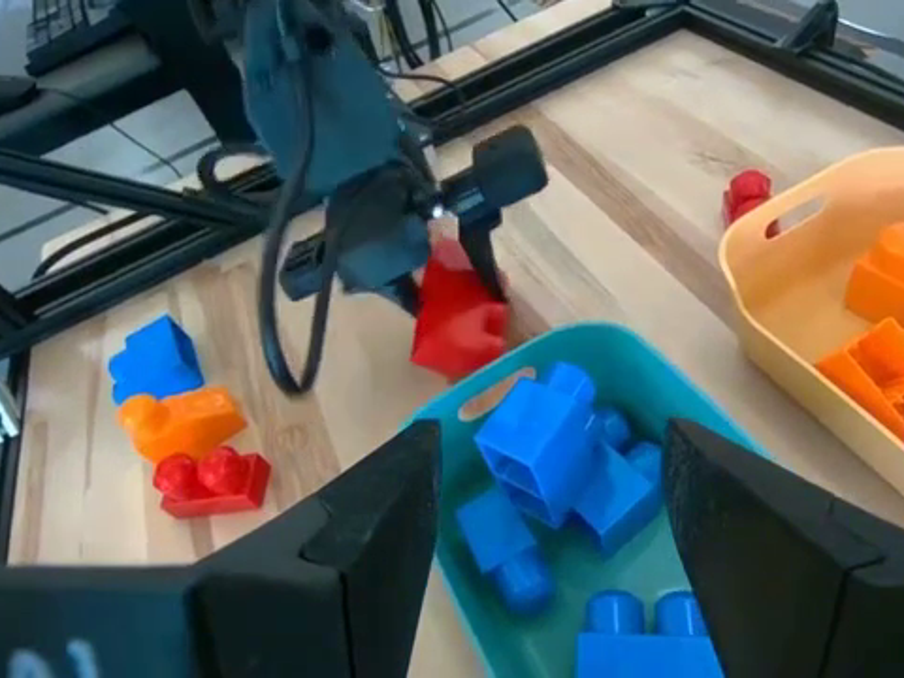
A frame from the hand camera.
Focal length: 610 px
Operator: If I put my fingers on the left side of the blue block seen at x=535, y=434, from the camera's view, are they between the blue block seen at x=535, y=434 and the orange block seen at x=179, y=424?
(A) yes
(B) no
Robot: A
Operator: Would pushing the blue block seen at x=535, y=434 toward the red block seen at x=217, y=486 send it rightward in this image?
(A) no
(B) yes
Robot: A
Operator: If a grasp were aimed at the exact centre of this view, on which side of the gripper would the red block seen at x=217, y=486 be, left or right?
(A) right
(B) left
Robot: B
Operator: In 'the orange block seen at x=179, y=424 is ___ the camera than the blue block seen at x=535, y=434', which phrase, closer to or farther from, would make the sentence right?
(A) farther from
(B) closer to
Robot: A
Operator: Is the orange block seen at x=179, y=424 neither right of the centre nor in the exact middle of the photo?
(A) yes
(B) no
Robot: A
